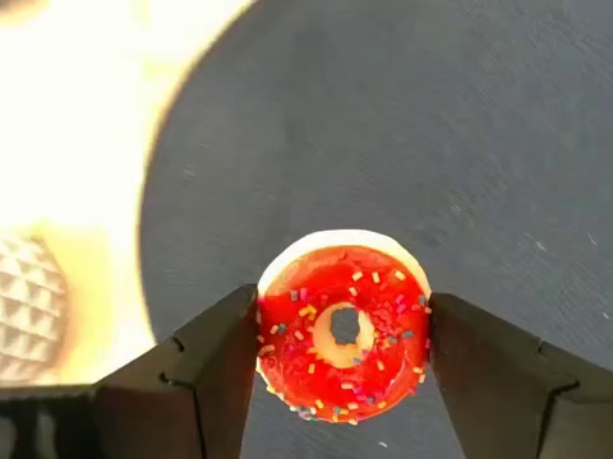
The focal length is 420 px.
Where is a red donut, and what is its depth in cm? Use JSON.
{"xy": [346, 268], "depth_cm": 9.8}
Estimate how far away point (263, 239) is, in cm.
26.7
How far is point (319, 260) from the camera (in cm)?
9.9
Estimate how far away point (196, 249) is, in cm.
27.3
